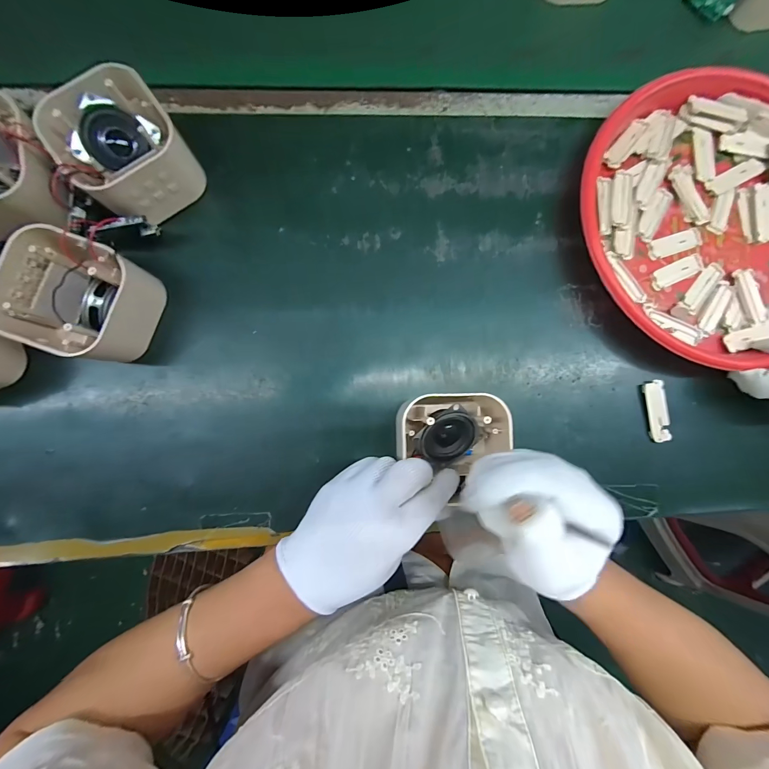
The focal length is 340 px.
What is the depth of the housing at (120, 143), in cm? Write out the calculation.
Edges: (72, 79), (172, 217)
Real size ≈ 14.8 cm
Size in pixels = √((172 - 72)² + (217 - 79)²) = 170 px
Distance from the camera = focal length × real size / size in pixels = 340 × 14.8 / 170 = 29.6 cm
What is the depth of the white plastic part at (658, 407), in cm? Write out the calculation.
Edges: (651, 381), (662, 443)
Real size ≈ 6.3 cm
Size in pixels = √((662 - 651)² + (443 - 381)²) = 63 px
Distance from the camera = focal length × real size / size in pixels = 340 × 6.3 / 63 = 34.0 cm
